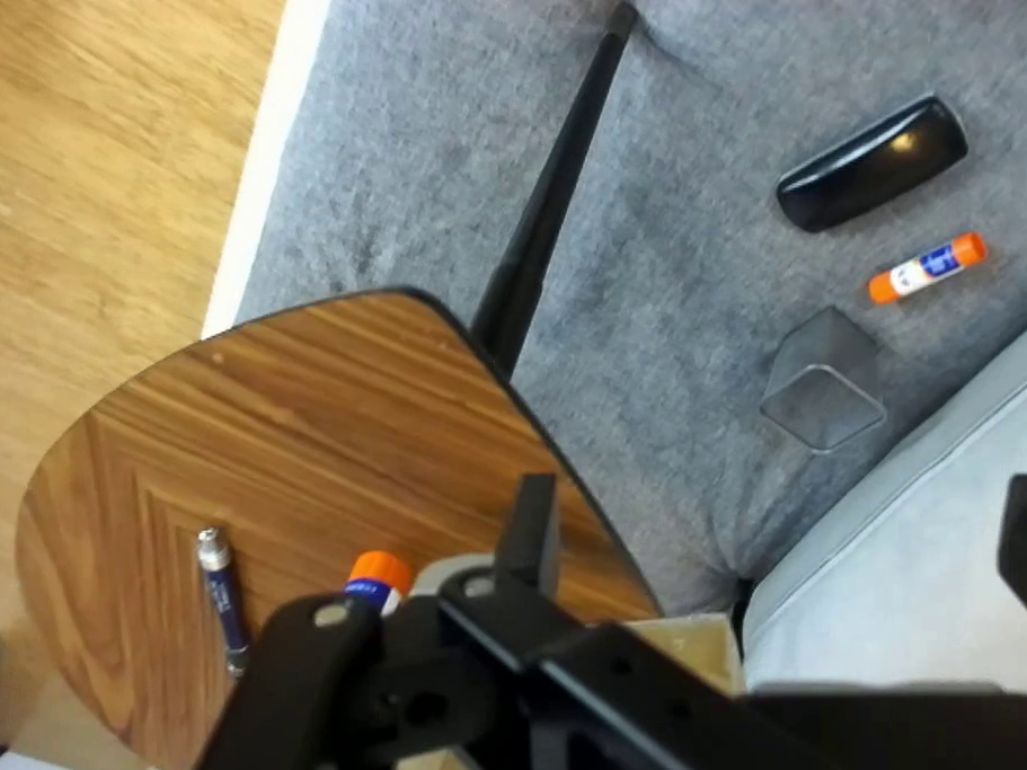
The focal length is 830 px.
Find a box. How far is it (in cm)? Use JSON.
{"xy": [699, 646], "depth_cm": 37.9}
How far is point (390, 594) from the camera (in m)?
0.372
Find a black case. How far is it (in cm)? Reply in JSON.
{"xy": [873, 164], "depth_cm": 67.8}
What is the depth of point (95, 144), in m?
1.291
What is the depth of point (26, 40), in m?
1.204
